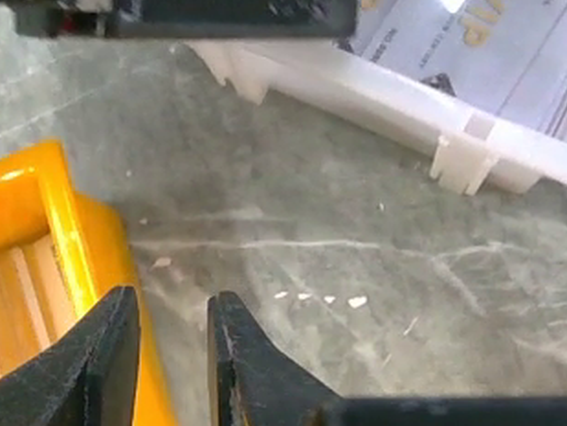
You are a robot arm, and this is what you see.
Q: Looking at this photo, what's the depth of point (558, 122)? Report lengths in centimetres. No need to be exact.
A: 28cm
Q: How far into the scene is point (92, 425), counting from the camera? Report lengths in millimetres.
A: 91mm
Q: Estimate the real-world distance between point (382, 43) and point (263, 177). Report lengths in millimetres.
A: 72mm
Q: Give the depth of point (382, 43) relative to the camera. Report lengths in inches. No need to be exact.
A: 11in
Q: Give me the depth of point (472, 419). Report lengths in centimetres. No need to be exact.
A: 4cm
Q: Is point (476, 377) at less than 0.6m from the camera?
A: Yes
